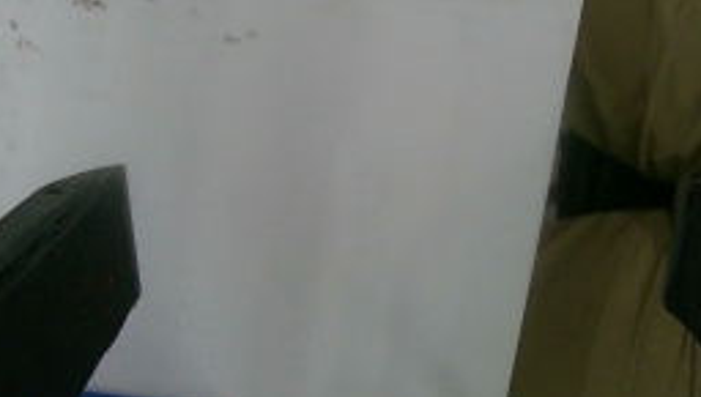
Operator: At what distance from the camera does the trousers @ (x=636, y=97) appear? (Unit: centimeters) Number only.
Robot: 42
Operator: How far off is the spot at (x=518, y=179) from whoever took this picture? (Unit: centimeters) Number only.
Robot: 29
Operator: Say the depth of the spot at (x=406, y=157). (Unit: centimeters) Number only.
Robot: 28
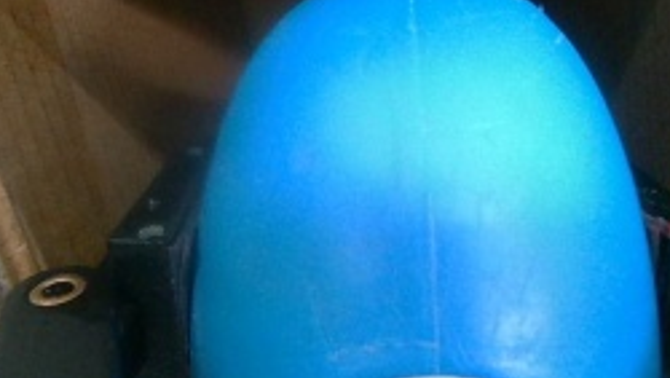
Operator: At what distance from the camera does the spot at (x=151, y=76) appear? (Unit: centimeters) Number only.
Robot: 13
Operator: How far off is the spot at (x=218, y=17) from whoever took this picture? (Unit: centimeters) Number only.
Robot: 18
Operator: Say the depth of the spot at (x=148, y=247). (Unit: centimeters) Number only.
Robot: 7
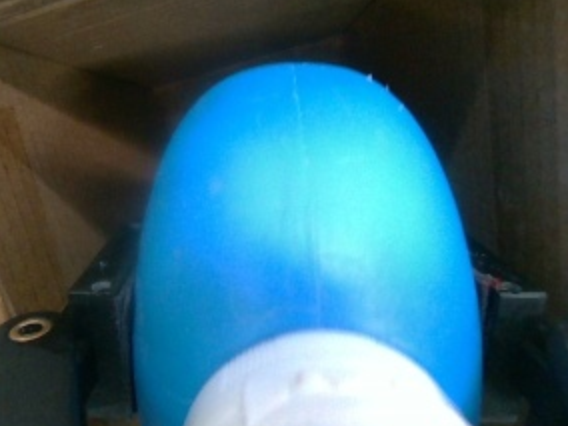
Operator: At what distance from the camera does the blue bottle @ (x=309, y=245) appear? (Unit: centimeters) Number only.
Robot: 7
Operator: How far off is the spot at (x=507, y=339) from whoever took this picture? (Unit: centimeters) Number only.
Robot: 8
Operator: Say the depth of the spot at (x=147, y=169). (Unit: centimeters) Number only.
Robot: 17
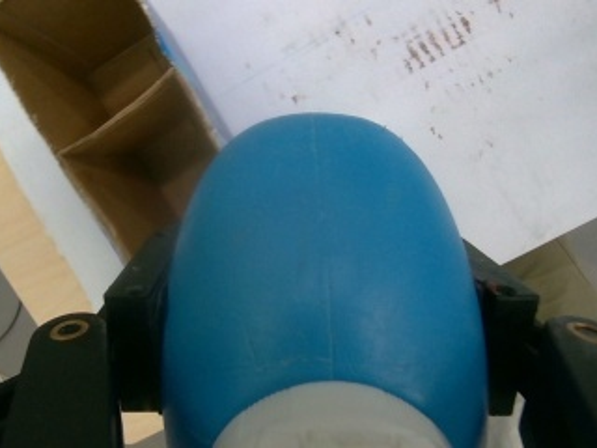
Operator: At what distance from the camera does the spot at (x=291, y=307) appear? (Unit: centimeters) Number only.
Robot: 7
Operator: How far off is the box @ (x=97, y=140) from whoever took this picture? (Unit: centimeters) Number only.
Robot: 27
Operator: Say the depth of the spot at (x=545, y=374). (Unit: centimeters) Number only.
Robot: 7
